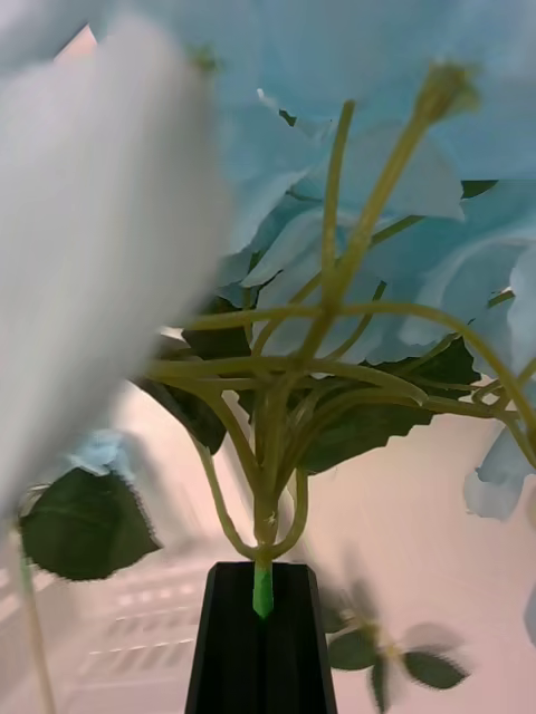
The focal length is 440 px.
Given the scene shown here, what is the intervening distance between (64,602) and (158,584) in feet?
0.34

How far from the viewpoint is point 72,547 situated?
329mm

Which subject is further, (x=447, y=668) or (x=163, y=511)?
(x=163, y=511)

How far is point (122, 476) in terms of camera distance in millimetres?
360

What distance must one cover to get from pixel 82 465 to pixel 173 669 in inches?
6.58

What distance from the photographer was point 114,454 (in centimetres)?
37.1

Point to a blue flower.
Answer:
[370, 169]

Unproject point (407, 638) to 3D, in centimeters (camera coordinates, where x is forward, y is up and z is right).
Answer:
(34.7, -22.6, 11.3)

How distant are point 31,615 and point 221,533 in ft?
0.66

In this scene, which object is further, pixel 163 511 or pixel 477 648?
pixel 163 511

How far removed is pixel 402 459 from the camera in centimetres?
32.6

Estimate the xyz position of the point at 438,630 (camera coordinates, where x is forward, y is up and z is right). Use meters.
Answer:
(0.337, -0.214, 0.134)

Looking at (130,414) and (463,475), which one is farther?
(130,414)

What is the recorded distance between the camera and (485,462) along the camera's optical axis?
0.31 meters

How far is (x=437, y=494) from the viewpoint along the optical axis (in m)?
0.32

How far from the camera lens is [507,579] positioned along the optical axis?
1.031 ft

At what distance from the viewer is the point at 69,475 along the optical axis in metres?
0.34

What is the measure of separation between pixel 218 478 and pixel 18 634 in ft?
0.77
